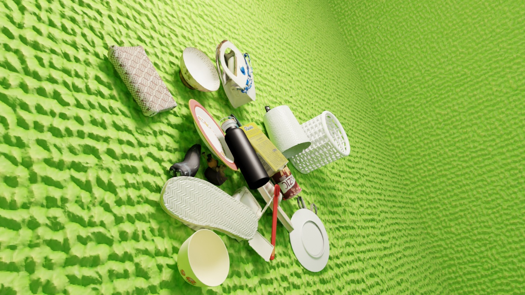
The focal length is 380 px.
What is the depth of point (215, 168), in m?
0.947
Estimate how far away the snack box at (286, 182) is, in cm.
124.3
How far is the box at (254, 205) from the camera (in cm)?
101.5
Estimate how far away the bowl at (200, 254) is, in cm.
79.1
